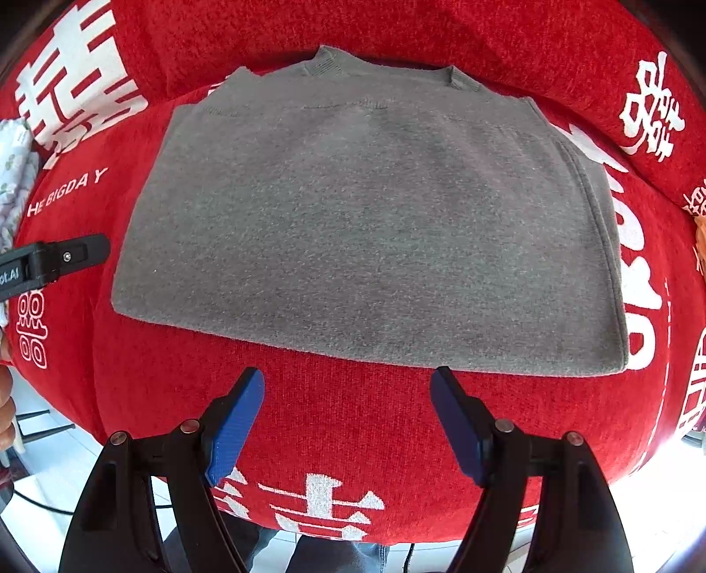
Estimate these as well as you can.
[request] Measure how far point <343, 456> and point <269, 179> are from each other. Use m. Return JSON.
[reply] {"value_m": 0.198}
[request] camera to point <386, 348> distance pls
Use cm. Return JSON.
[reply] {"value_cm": 15.9}
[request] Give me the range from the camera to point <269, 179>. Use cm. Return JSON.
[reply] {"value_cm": 16.8}
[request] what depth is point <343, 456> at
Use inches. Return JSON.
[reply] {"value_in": 6.5}
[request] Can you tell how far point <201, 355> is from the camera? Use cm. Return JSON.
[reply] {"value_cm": 17.8}
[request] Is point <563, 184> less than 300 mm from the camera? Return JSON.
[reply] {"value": true}
